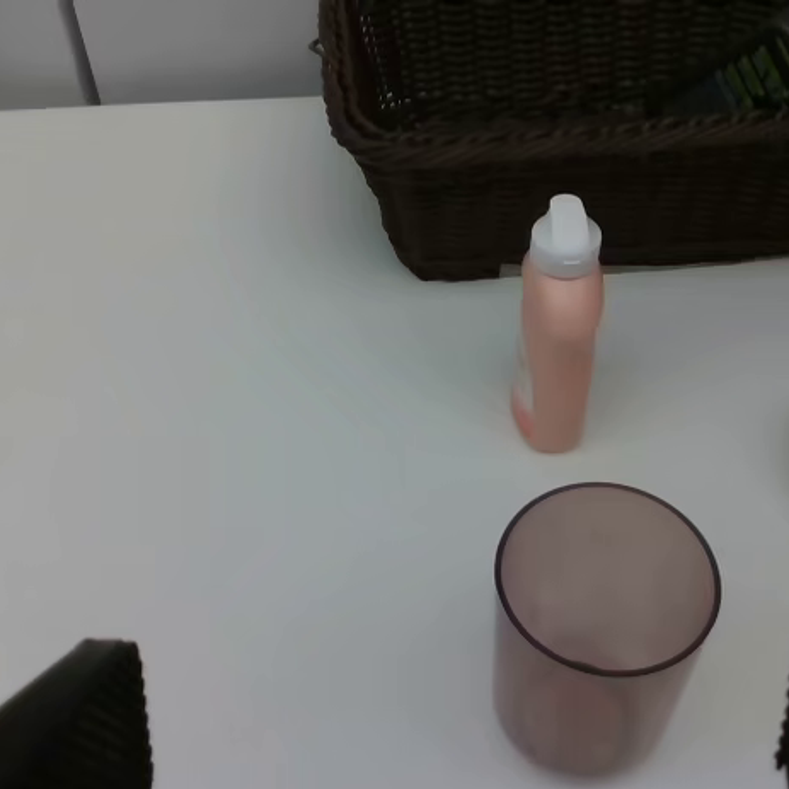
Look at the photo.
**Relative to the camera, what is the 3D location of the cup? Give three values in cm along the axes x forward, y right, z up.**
(38.9, 6.4, -8.2)

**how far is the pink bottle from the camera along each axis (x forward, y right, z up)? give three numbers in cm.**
(41.9, 5.1, 3.0)

